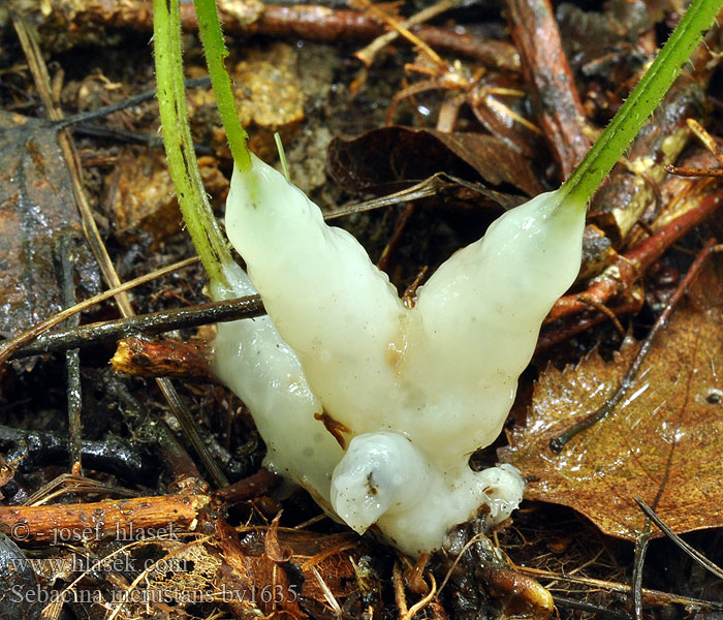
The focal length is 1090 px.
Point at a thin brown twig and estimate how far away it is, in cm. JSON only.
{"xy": [99, 244], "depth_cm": 13.4}
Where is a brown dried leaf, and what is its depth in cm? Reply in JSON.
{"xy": [427, 159], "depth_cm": 13.5}
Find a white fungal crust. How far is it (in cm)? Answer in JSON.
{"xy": [394, 355], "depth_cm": 10.9}
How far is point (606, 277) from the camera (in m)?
0.13
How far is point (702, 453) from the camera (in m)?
0.12
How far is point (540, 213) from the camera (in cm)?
10.1
